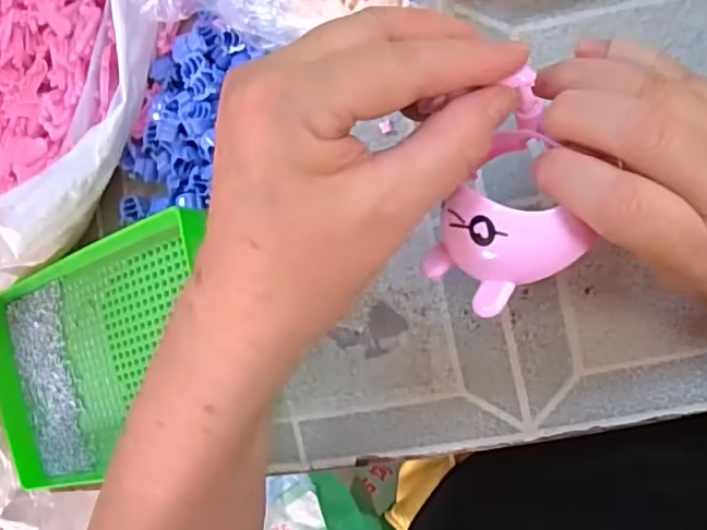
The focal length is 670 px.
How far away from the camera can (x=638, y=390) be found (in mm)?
302

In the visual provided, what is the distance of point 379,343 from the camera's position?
363 mm

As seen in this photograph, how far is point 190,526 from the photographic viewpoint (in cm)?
25.5

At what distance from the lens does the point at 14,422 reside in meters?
0.483

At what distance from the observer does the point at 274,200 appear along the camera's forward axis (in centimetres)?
19.0

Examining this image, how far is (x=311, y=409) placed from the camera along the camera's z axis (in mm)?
384

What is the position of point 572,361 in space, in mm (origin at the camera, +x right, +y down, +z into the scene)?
(108, 48, 317)

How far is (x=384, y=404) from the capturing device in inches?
14.36

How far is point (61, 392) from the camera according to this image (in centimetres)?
47.0

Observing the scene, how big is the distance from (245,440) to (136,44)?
25.7 cm

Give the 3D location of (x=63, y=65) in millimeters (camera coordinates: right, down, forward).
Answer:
(-221, -142, 442)

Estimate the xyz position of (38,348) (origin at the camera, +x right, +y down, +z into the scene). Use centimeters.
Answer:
(-25.1, 5.8, 47.9)

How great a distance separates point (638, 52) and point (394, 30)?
85 mm

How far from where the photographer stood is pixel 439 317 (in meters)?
0.348
